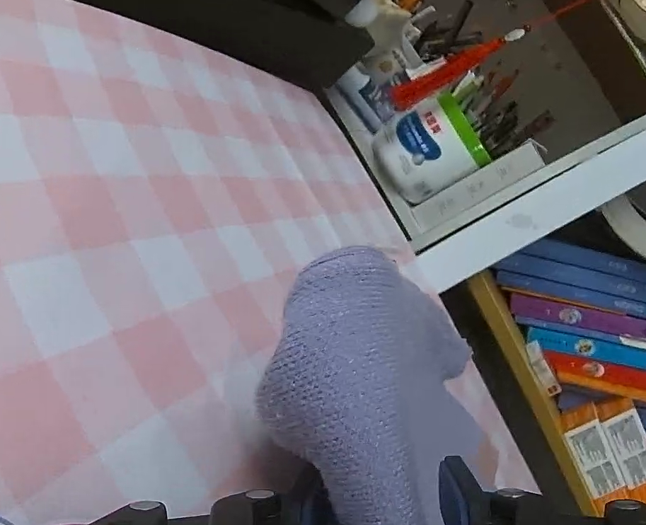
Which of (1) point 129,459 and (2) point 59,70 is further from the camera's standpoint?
(2) point 59,70

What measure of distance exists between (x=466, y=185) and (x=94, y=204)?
43.5 cm

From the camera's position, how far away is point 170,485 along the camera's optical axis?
0.128 meters

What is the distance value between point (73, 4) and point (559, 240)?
1.638 ft

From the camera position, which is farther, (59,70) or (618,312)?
(618,312)

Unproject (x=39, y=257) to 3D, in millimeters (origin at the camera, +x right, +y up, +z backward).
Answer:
(-78, 4, -131)

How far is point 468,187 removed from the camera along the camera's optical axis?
1.739 feet

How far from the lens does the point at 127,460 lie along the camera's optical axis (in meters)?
0.122

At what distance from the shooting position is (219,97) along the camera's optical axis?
0.290 m

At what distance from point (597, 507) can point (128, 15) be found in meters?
0.606

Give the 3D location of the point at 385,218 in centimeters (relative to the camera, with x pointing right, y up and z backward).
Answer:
(5.3, 3.8, -45.4)

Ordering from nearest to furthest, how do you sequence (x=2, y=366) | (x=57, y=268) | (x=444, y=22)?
(x=2, y=366) → (x=57, y=268) → (x=444, y=22)

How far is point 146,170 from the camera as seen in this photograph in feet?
0.644

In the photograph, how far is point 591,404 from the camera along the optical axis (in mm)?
500

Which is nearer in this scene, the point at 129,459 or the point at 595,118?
the point at 129,459

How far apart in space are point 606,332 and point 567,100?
35.3 centimetres

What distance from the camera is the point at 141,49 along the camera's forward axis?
0.240 meters

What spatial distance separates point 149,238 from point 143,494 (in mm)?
89

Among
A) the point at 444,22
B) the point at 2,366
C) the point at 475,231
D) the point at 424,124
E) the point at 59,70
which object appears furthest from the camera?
the point at 444,22

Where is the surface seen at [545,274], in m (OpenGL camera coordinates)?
(0.233, -0.008, -0.525)

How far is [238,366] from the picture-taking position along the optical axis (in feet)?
0.597

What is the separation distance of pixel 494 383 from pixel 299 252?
357 millimetres

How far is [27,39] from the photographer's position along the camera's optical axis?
16.7cm
